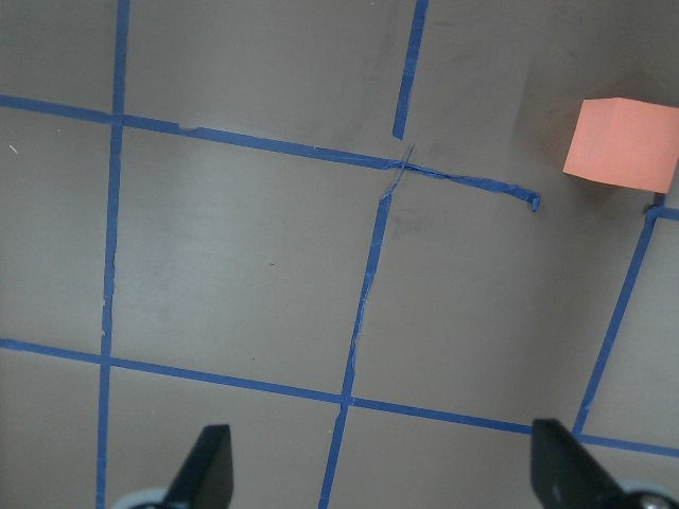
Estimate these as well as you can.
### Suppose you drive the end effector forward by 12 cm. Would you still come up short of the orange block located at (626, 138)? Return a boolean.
true

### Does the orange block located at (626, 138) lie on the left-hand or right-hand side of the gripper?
right

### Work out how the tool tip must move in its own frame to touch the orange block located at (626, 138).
right by 19.7 cm, up by 12.3 cm and forward by 21.9 cm

